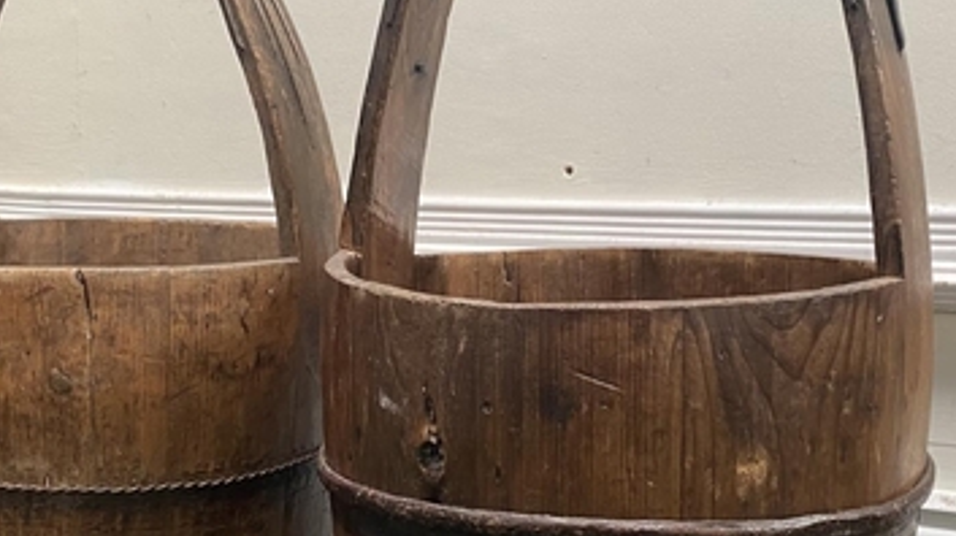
Could you tell me how far apart the rusty metal band at (637,526) and the large wooden bucket at (624,429) really are? 4.9 centimetres
Find out if the rusty metal band at (637,526) is farther than 200 centimetres from the camera
True or false? false
Identify whichever of the point at (949,304) and the point at (431,523) lies farther from the camera. the point at (949,304)
How much distance separates the camera from the large wooden bucket at (624,429)? 113.6 centimetres
For this image, determine the depth of the point at (949,475). 155.7 centimetres
distance from camera to the point at (740,458)? 113.5 centimetres
